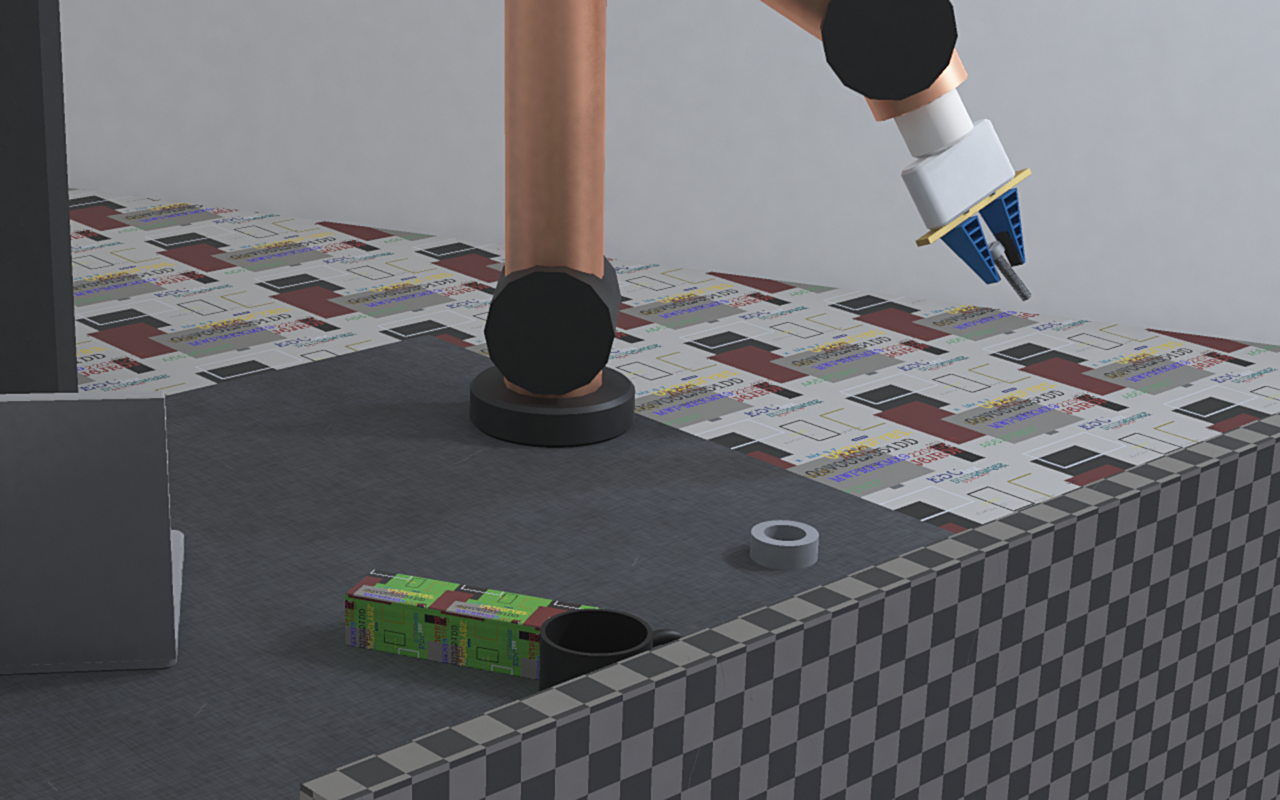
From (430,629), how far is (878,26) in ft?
2.081

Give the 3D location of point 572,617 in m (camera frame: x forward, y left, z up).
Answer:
(1.431, 0.042, -0.135)

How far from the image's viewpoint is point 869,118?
4465 mm

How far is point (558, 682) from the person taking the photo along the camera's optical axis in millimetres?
1386

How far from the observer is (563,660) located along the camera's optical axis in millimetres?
1379

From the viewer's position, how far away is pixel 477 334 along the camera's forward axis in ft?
13.852

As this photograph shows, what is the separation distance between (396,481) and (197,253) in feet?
9.661

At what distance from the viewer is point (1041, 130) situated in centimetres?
435.5

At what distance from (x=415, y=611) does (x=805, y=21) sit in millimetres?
625

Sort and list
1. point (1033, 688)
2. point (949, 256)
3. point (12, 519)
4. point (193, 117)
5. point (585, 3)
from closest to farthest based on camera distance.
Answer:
1. point (1033, 688)
2. point (12, 519)
3. point (585, 3)
4. point (949, 256)
5. point (193, 117)

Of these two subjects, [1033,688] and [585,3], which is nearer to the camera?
[1033,688]

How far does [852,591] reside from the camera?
2.941ft

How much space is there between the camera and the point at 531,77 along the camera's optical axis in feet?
6.091

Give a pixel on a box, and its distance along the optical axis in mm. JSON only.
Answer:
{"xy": [449, 622], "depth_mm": 1519}

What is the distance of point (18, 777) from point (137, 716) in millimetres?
98

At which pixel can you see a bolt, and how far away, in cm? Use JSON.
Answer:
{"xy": [1007, 270], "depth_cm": 193.0}

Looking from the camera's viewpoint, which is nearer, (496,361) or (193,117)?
(496,361)

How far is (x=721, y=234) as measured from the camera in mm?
4644

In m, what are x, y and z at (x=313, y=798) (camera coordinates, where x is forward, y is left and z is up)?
(0.733, 0.104, -0.127)
